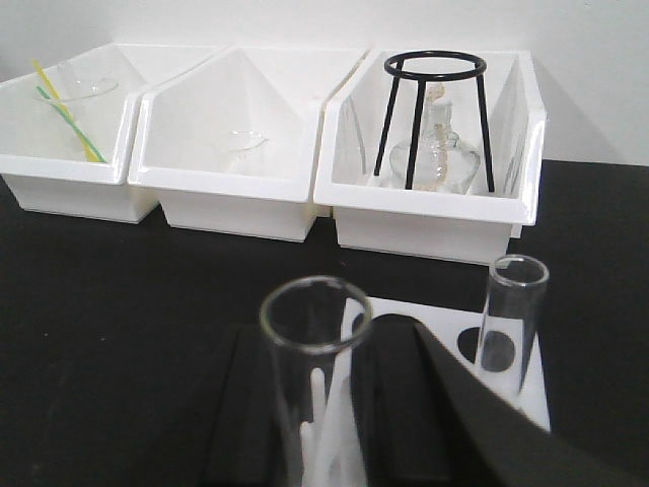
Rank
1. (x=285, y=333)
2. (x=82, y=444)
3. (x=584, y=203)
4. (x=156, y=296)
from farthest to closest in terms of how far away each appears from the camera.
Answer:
(x=584, y=203) > (x=156, y=296) > (x=82, y=444) > (x=285, y=333)

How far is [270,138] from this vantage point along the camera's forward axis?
597mm

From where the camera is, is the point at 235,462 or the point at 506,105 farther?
the point at 506,105

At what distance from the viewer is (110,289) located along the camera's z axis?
378mm

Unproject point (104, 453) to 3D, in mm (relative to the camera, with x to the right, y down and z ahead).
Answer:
(-113, 117, 261)

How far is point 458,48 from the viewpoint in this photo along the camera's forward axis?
510 mm

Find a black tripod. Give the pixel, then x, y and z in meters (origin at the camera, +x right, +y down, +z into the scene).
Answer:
(416, 134), at (0.072, -0.072, 0.393)

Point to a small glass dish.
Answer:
[243, 136]

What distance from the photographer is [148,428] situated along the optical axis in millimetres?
273

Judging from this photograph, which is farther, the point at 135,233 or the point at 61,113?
the point at 61,113

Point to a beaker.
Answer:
(80, 82)

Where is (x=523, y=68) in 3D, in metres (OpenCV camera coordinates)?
(0.175, -0.139, 0.443)

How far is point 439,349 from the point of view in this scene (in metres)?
0.099

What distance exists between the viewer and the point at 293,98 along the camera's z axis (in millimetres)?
568

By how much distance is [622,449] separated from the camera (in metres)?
0.252

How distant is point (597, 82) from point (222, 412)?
527 mm

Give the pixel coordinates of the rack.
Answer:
(535, 369)

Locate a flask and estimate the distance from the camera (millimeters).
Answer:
(435, 158), 419 millimeters

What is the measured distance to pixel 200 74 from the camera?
1.587 ft

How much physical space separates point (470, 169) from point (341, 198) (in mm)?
135

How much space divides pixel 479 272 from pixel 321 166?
5.57 inches

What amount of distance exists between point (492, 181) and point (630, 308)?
6.65 inches

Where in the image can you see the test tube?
[308, 392]
